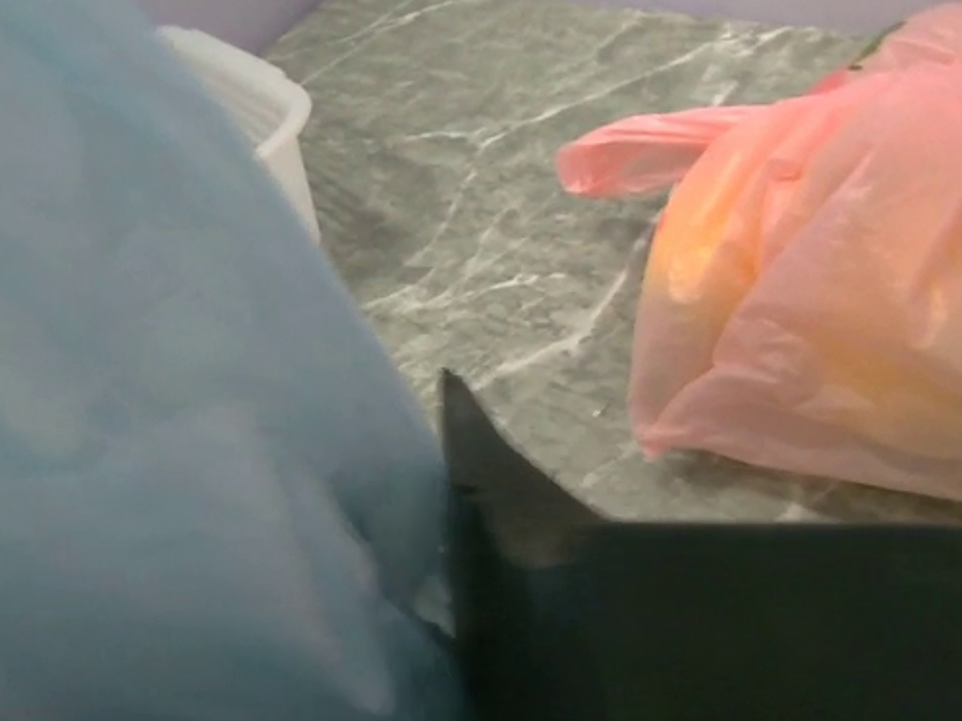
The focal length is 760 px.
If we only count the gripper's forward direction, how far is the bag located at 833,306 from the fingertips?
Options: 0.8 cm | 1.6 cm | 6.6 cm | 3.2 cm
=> 6.6 cm
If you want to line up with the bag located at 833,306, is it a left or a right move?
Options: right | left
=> right
